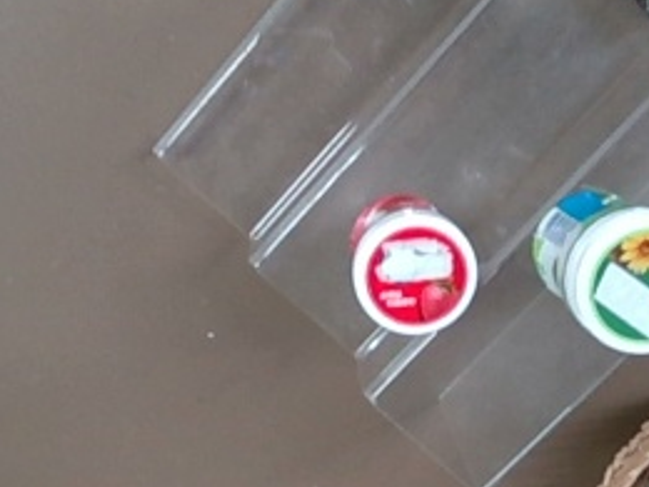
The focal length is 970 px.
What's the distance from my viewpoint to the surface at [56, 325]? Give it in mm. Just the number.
607
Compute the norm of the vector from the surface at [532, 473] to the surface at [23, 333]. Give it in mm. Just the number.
344
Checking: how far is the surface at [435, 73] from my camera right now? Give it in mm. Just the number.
580
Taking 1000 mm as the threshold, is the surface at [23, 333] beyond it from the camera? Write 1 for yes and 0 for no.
0
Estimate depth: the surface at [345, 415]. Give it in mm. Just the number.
620
